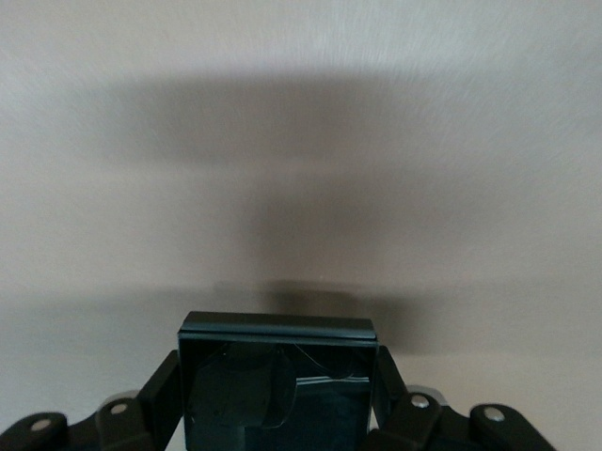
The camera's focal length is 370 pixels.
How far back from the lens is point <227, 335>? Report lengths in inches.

5.1 in

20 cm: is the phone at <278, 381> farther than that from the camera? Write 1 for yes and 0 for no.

0

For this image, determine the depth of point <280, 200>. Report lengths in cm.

15.3 cm

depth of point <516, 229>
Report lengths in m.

0.148 m

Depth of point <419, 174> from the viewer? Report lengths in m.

0.144 m

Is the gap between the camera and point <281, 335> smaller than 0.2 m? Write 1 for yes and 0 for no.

1

